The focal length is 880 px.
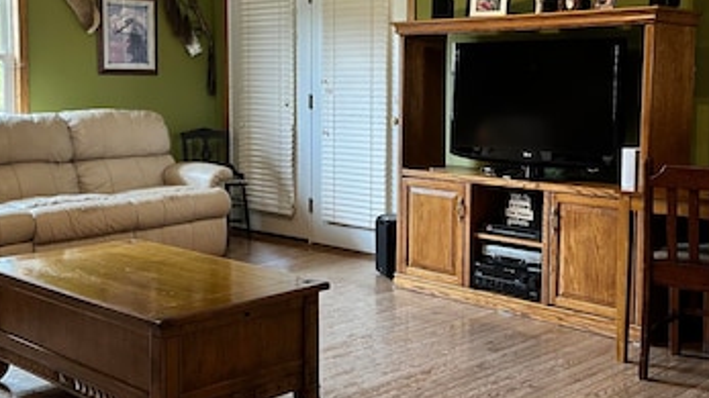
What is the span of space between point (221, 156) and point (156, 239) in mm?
1825

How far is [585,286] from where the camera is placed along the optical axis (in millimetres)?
4344

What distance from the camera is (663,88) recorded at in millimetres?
4098

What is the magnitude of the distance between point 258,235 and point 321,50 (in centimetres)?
157

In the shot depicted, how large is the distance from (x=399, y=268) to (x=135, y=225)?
1597 mm

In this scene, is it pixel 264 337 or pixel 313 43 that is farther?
pixel 313 43

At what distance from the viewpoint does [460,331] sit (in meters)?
4.31

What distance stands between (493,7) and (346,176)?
5.77ft

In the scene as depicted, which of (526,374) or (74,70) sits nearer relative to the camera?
(526,374)

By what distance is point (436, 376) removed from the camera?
3.68 metres

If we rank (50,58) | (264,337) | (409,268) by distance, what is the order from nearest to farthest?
(264,337), (409,268), (50,58)

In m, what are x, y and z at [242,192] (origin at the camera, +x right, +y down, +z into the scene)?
(-0.88, -0.05, 6.90)

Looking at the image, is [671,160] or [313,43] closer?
[671,160]

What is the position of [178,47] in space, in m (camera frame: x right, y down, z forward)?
(-1.40, -1.20, 6.92)

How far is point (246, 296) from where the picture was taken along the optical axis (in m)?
3.01

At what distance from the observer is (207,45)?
7.05m

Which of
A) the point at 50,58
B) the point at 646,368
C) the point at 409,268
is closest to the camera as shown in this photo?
the point at 646,368

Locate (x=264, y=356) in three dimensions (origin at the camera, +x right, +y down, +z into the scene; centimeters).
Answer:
(-31, 54, 305)

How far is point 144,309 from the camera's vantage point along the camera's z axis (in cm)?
285

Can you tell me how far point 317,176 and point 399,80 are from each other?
4.14 feet

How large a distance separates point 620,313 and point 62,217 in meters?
3.04

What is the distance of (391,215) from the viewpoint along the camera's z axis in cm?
568

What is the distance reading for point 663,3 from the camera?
13.7 feet
